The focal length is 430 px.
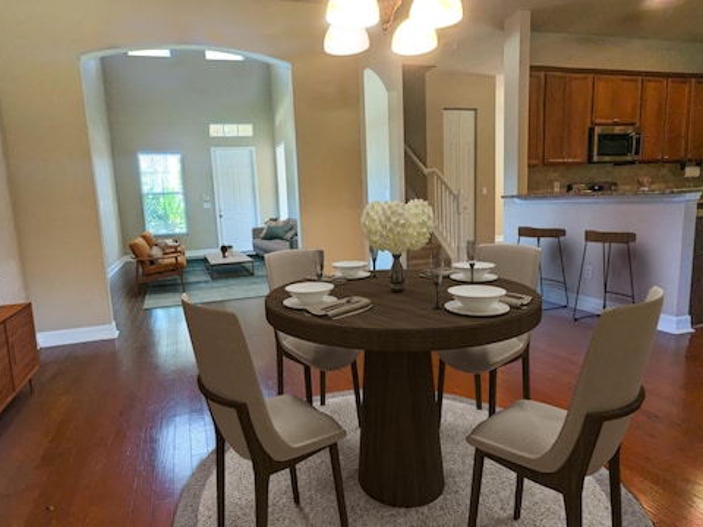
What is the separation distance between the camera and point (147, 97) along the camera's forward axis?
8.65 metres

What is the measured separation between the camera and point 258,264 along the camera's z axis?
7848 mm

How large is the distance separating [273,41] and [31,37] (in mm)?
2007

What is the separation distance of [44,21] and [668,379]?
5.21 meters

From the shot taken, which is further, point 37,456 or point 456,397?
point 456,397

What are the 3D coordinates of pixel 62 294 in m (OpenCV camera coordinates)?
(-2.55, 0.28, 3.65)

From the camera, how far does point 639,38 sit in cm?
571

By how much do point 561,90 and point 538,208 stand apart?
1702 mm

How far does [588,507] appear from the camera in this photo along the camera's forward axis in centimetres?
172

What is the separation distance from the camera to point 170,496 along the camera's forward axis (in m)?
1.77

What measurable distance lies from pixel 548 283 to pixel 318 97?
10.1ft

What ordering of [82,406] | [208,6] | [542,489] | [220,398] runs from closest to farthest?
[220,398] < [542,489] < [82,406] < [208,6]

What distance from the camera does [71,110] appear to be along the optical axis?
3.49 meters

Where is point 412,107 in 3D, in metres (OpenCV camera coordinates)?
(0.91, -2.38, 6.71)

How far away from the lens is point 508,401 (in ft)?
8.39

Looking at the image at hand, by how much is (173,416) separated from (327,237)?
8.46 feet

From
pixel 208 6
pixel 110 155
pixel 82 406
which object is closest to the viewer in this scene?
pixel 82 406

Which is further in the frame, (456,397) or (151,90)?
(151,90)

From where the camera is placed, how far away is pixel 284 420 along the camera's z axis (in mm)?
1477

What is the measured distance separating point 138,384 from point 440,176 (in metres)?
4.52

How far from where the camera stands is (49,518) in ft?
5.37

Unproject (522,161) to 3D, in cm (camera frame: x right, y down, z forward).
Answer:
(183, -110, 486)
